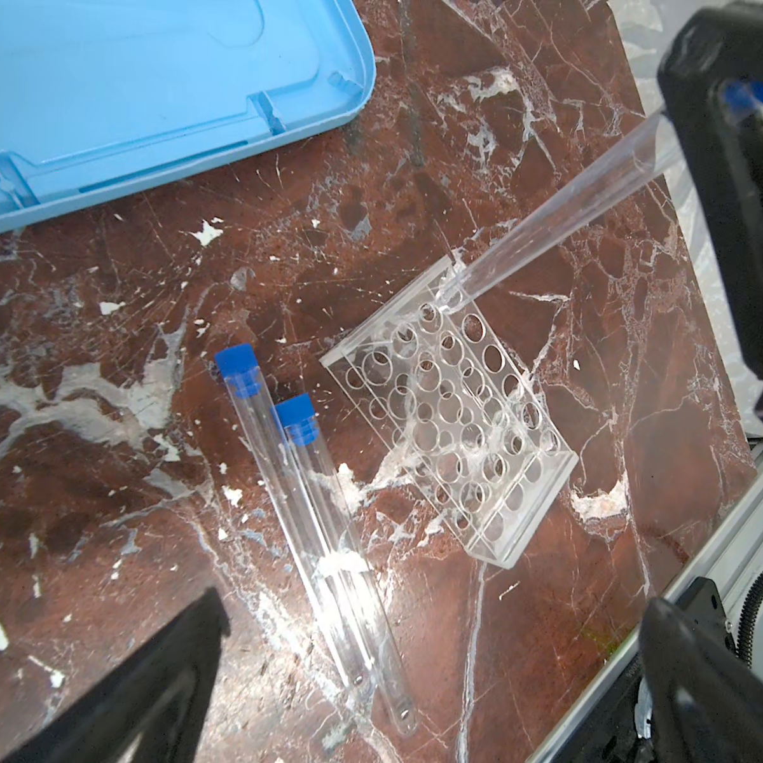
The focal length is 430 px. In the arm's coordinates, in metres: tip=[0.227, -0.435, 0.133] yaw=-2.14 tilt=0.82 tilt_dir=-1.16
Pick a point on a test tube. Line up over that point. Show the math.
Test tube: at (238, 361)
Spot straight below the gripper: (288, 545)
Error right in the picture ≈ -0.029 m
Error up in the picture ≈ 0.074 m
Picture right, in the arm's axes = (cos(yaw), sin(yaw)) = (cos(-2.14), sin(-2.14)) = (-0.539, -0.842)
Picture up, in the arm's axes = (-sin(yaw), cos(yaw)) = (0.842, -0.539)
Move = error right × picture right + error up × picture up = -0.029 × (-0.539, -0.842) + 0.074 × (0.842, -0.539) = (0.078, -0.015) m
Target = tip + move = (0.227, -0.435) + (0.078, -0.015) = (0.305, -0.450) m
Length of the move = √(0.078² + (-0.015)²) = 0.079 m
Lined up before moving (within 0.02 m)? 0.079 ≥ 0.02, so no
